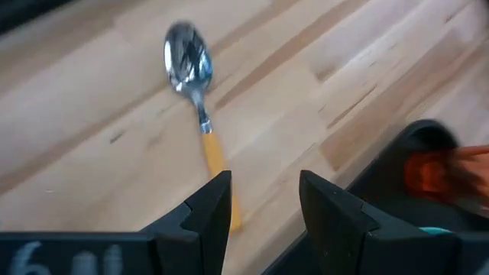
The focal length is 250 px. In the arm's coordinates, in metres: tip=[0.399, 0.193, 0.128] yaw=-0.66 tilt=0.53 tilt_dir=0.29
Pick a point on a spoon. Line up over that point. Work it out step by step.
Spoon: at (187, 58)
Spot straight below the gripper: (212, 170)
Gap right in the image ~ -0.026 m
Gap up in the image ~ 0.099 m
Image right, in the arm's axes = (cos(yaw), sin(yaw)) = (cos(-0.66), sin(-0.66)) = (0.790, -0.613)
Image up, in the arm's axes = (-sin(yaw), cos(yaw)) = (0.613, 0.790)
Move = gap right * image right + gap up * image up = -0.026 * (0.790, -0.613) + 0.099 * (0.613, 0.790) = (0.040, 0.094) m
New position = tip + move = (0.399, 0.193) + (0.040, 0.094) = (0.439, 0.287) m
Distance to move = sqrt(0.040**2 + 0.094**2) = 0.102 m
Lined up already (within 0.02 m)? 0.102 >= 0.02, so no
